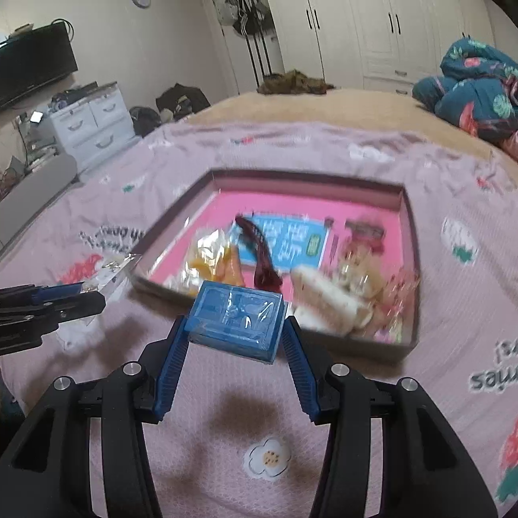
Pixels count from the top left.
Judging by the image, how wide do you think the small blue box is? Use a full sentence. The small blue box measures 44 millimeters across.
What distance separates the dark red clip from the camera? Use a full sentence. The image puts the dark red clip at a depth of 231 millimeters.
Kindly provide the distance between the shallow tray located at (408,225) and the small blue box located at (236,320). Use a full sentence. The Euclidean distance from the shallow tray to the small blue box measures 245 millimeters.
